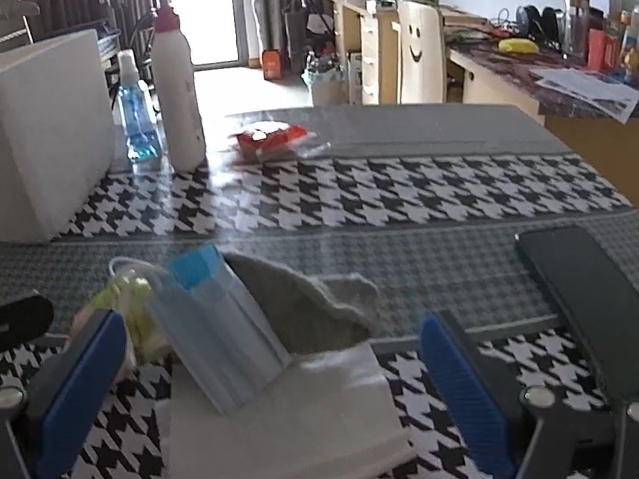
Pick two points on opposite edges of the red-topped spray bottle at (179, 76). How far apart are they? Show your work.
True size ≈ 4.0 cm
Opposite edges: (154, 81), (194, 74)
Apparent size = √((194 - 154)² + (81 - 74)²) = 41 px
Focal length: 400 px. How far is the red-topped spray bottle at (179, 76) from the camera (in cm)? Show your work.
Distance from the camera = focal length × true size / apparent size = 400 × 4.0 / 41 = 39.0 cm
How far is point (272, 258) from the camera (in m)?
0.292
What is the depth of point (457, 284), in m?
0.250
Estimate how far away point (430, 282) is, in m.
0.256
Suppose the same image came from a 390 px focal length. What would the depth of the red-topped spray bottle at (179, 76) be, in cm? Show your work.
Distance from the camera = focal length × true size / apparent size = 390 × 4.0 / 41 = 38.0 cm
